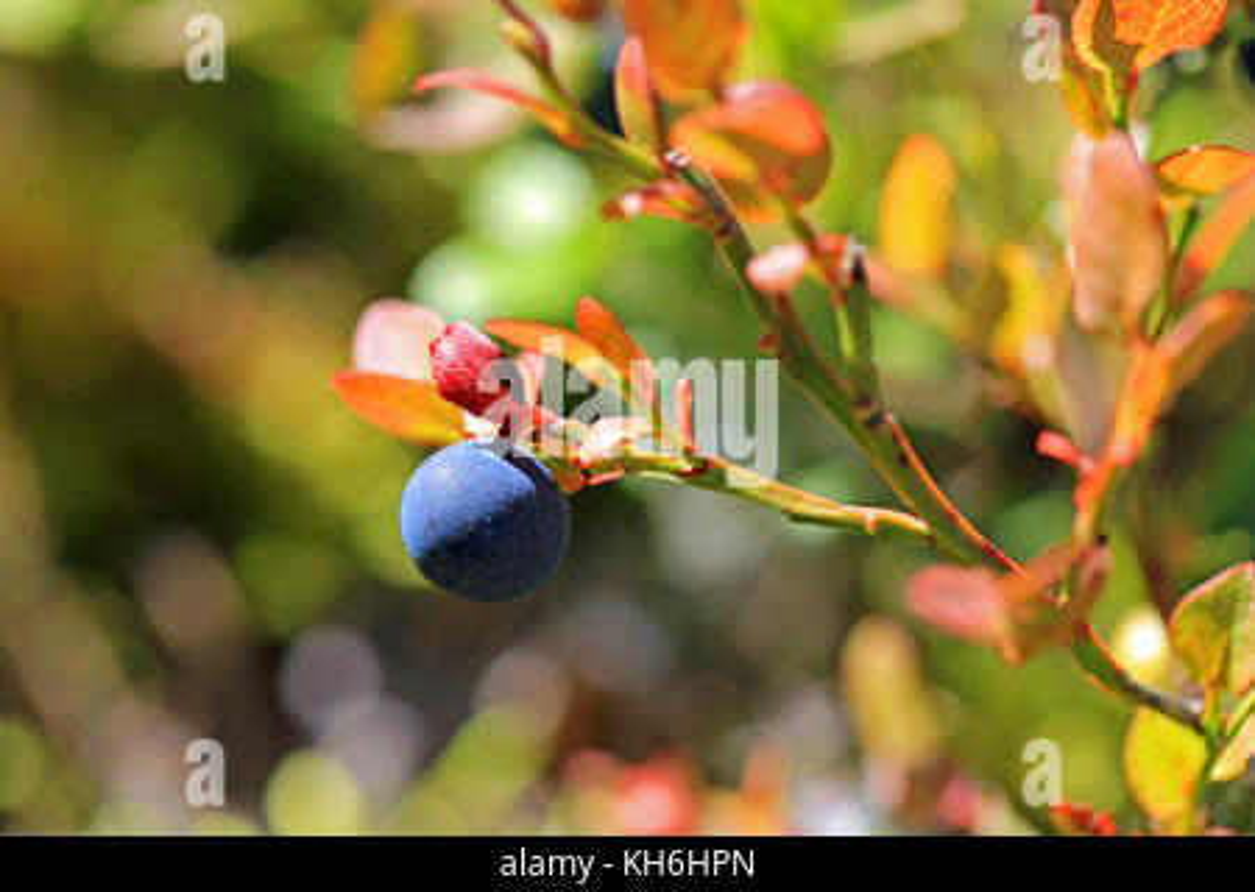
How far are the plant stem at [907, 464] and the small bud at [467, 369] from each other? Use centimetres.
Around 2.1 centimetres, point to point.
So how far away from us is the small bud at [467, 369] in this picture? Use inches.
3.5 inches, roughly.
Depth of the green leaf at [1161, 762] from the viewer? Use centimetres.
Looks like 10.1 centimetres.
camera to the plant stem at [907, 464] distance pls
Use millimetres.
I'd say 91 millimetres.
